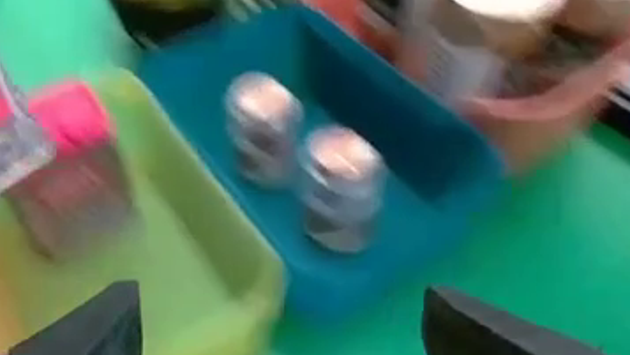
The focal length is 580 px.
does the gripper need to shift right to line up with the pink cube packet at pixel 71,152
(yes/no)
no
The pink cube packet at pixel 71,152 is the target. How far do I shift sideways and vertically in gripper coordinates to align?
95 mm left, 21 mm down
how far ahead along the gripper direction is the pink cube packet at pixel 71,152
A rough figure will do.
188 mm
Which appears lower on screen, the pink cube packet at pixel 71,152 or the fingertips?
the fingertips
